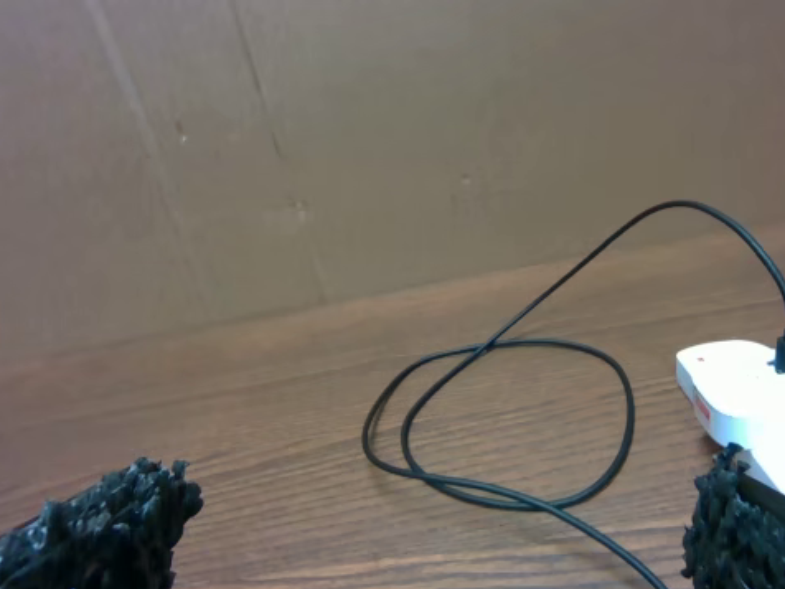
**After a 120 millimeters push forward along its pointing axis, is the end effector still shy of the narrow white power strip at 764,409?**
Yes

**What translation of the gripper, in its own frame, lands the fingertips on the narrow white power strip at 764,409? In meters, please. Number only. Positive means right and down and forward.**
0.168, 0.100, 0.159

